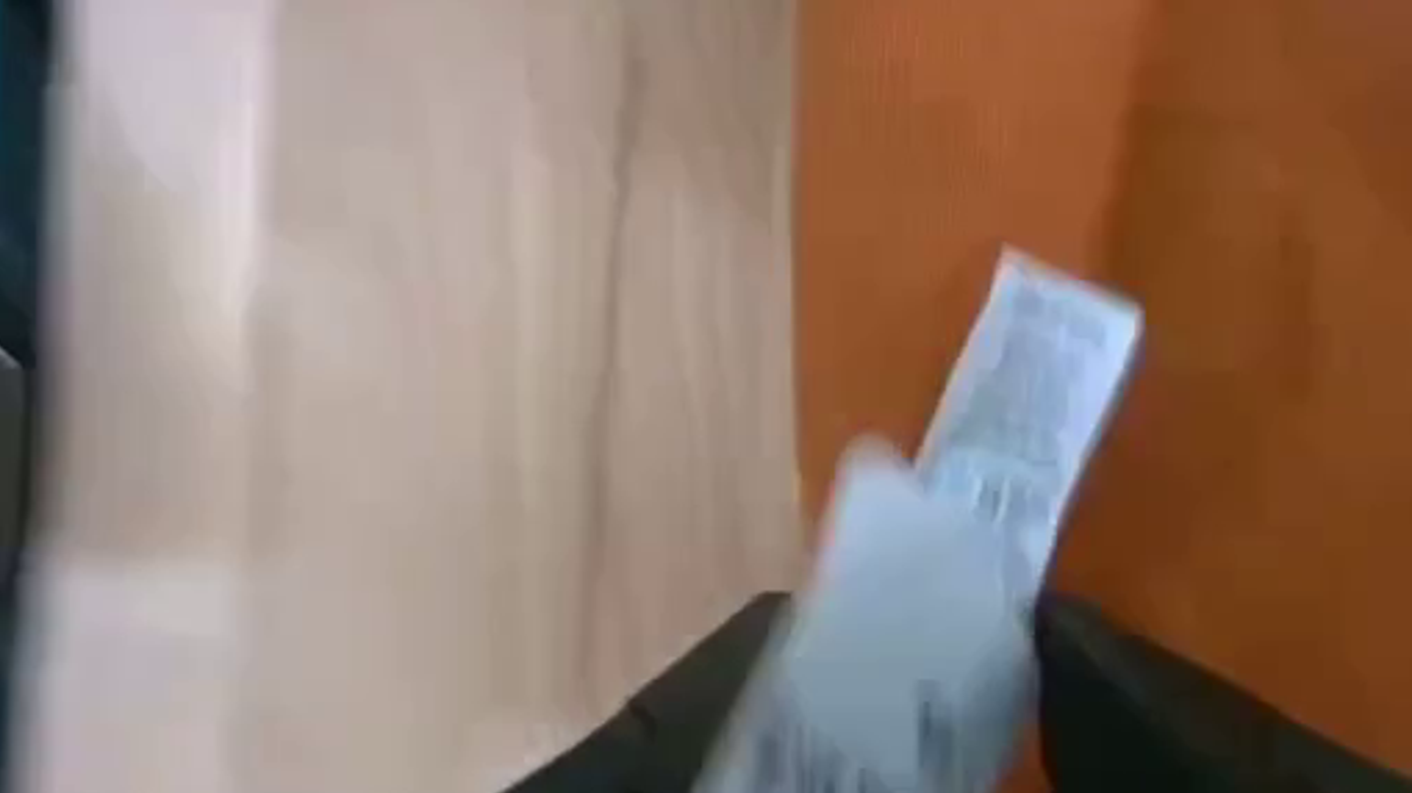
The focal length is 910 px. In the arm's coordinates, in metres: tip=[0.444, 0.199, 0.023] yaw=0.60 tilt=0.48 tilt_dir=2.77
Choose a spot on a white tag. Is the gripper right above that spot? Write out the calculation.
White tag: pixel (1016, 428)
Going straight down, the gripper lands at: (925, 623)
Error right in the picture ≈ 0.012 m
Error up in the picture ≈ 0.023 m
Picture right, in the arm's axes = (cos(yaw), sin(yaw)) = (cos(0.60), sin(0.60)) = (0.825, 0.565)
Picture up, in the arm's axes = (-sin(yaw), cos(yaw)) = (-0.565, 0.825)
Move = error right × picture right + error up × picture up = 0.012 × (0.825, 0.565) + 0.023 × (-0.565, 0.825) = (-0.003, 0.026) m
Target = tip + move = (0.444, 0.199) + (-0.003, 0.026) = (0.441, 0.225) m
Distance to move = √((-0.003)² + 0.026²) = 0.026 m
Lined up (within 0.02 m)? 0.026 ≥ 0.02, so no
